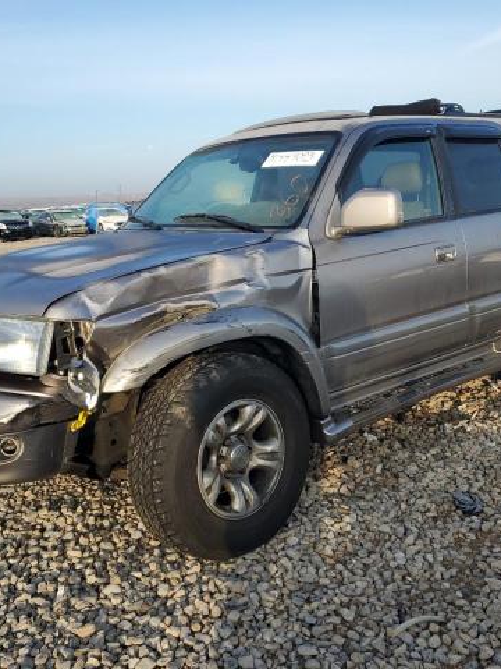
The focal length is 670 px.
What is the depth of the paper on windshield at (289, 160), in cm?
359.0
